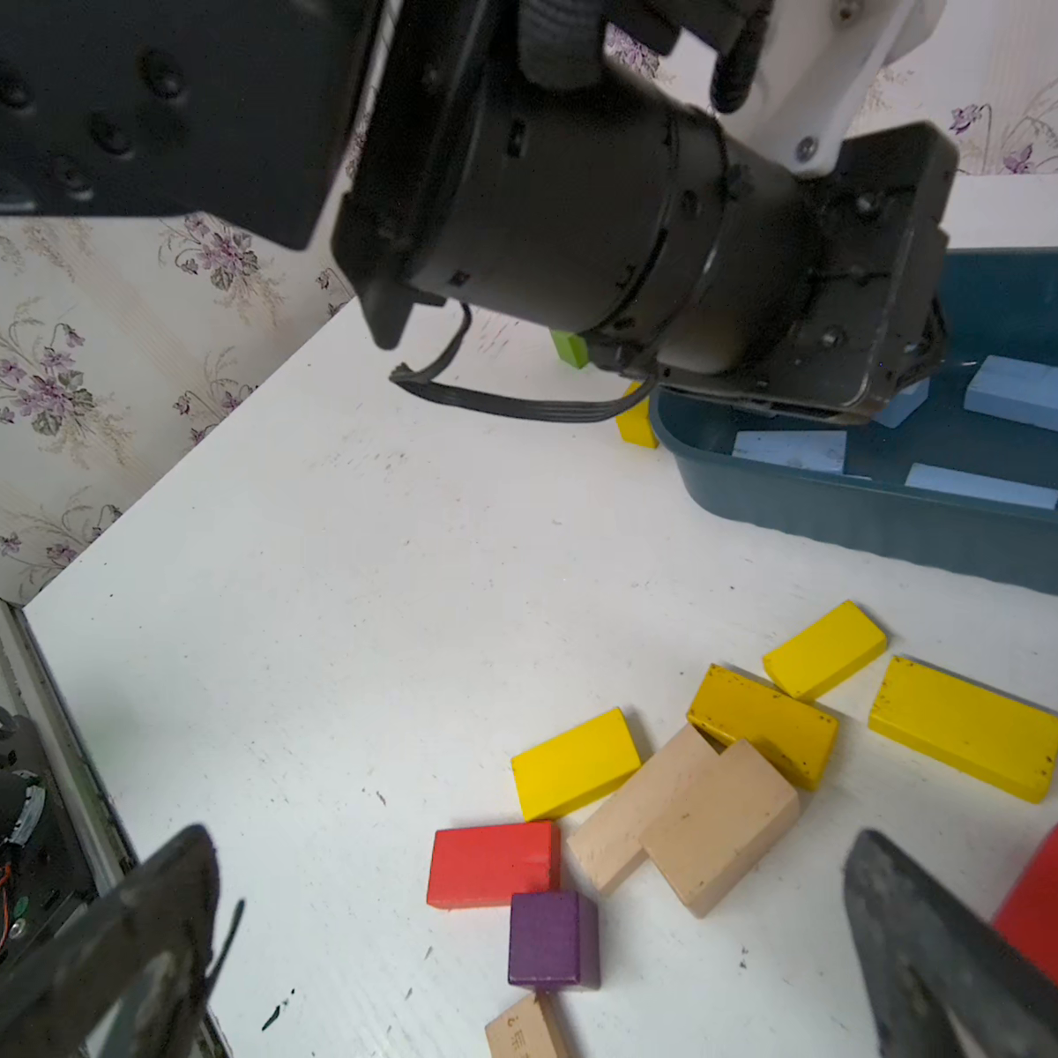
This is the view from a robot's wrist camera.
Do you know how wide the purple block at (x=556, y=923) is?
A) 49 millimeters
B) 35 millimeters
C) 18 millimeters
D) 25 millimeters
B)
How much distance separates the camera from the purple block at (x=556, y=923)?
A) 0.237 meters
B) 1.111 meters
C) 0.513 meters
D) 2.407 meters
A)
